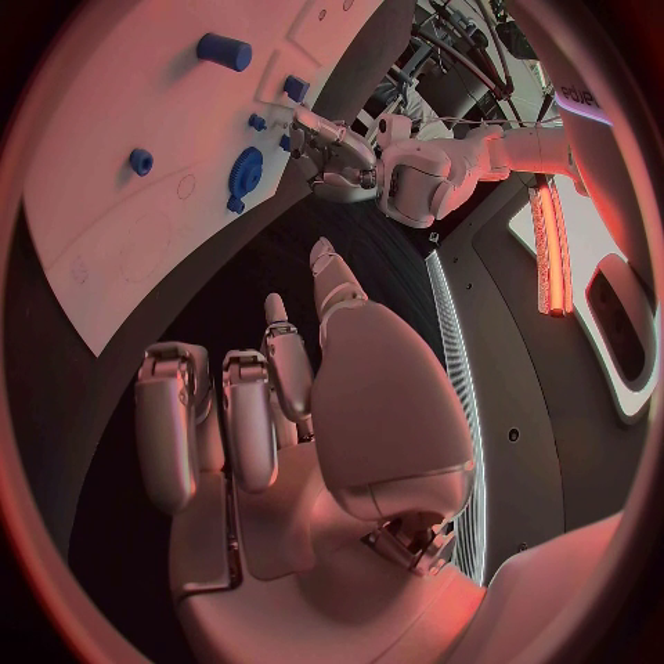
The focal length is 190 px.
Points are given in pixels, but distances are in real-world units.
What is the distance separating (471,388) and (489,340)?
40.2cm

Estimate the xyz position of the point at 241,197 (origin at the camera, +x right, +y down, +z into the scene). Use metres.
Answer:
(-0.122, -0.155, 0.226)

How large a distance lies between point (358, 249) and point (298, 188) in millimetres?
962

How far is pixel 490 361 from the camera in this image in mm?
1246

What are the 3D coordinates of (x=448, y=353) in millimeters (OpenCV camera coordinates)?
(1231, 176, 1638)

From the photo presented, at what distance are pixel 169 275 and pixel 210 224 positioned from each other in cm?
8.2

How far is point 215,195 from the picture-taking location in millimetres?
189

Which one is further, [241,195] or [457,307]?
[457,307]

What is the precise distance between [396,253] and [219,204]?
1.935m

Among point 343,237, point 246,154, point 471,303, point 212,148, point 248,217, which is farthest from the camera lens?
point 471,303

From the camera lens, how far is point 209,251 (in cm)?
27.2

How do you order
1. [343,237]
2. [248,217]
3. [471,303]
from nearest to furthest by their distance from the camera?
[248,217], [343,237], [471,303]

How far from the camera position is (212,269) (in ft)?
1.032

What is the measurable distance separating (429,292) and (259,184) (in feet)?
7.331

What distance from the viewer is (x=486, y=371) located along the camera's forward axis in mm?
1245

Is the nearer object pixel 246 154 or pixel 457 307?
pixel 246 154

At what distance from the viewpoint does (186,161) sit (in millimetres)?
112

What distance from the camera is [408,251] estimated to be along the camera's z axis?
212.6cm

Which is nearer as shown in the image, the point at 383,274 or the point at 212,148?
the point at 212,148

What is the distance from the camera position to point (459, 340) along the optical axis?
159.0 cm

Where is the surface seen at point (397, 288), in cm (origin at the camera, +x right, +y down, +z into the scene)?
(63.1, -30.7, 156.7)

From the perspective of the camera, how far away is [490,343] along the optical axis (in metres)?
1.306

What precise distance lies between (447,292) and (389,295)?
44.56 inches
